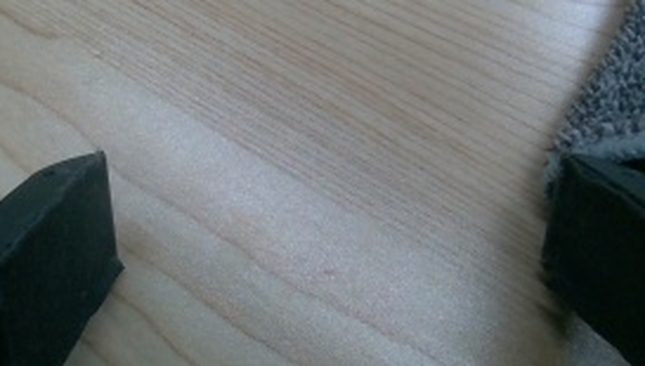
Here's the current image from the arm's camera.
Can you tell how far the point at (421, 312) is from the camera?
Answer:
about 0.098 m
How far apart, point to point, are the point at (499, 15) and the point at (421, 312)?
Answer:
about 0.078 m
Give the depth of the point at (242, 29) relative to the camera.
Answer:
about 0.124 m
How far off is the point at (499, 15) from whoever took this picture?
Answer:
about 0.130 m
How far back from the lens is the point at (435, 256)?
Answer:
about 0.102 m
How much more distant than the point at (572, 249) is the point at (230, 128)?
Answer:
about 0.028 m
